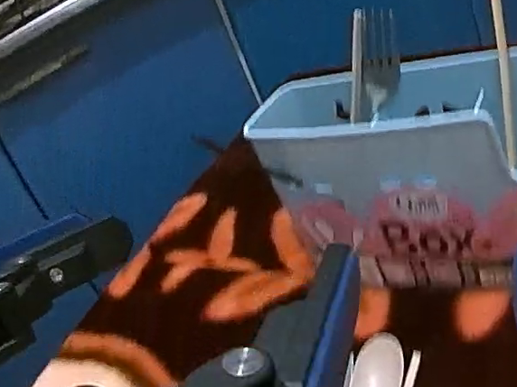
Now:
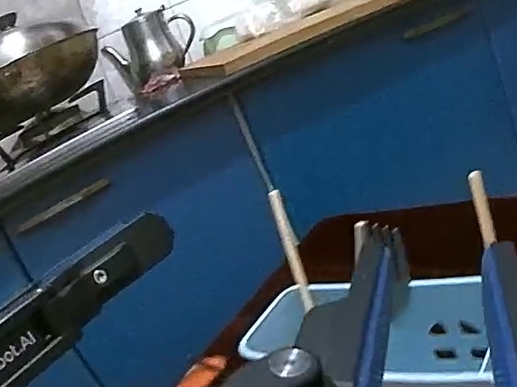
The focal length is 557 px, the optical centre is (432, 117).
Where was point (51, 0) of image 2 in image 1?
out of view
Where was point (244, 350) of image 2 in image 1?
[247, 130]
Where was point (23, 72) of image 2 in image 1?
out of view
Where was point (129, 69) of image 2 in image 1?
out of view
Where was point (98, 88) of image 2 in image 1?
out of view
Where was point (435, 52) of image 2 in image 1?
out of view
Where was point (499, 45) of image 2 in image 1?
out of view
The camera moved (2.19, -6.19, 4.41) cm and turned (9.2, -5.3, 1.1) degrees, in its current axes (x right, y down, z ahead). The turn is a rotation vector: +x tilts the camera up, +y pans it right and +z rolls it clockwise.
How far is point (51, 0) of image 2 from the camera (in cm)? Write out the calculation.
Match in image 1: out of view, so can't triangulate
Depth by eye ≈ 97.1 cm
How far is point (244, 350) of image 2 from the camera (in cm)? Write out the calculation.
Match in image 1: (247, 130)
Lens distortion: too large to triangulate
Depth by eye ≈ 25.4 cm
